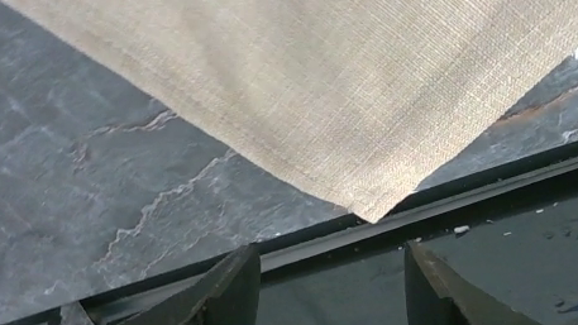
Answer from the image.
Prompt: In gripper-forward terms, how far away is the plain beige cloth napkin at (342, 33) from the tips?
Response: 50 mm

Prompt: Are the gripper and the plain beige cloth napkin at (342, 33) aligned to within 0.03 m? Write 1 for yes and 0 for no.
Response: 0

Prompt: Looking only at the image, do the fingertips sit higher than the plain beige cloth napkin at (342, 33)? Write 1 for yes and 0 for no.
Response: 0

